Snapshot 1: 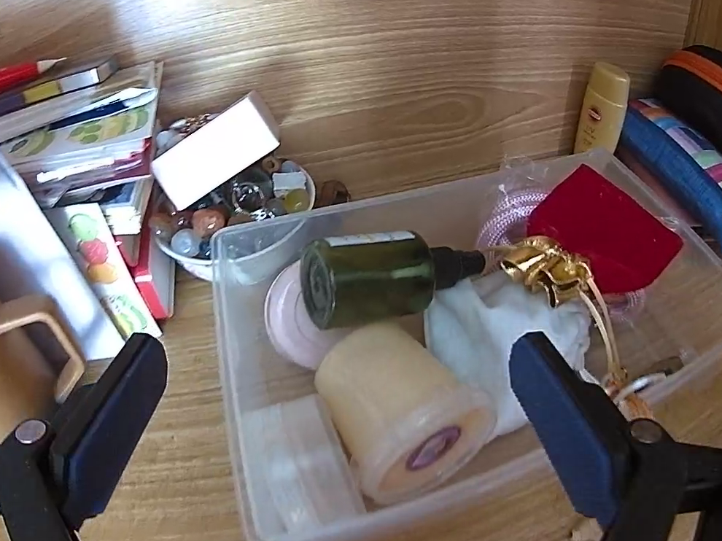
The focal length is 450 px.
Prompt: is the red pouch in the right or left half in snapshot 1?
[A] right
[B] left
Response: A

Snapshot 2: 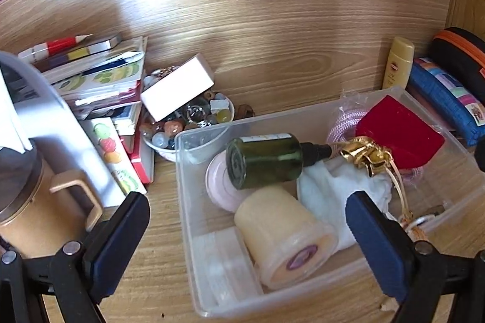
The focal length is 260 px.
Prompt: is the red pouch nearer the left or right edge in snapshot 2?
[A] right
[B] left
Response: A

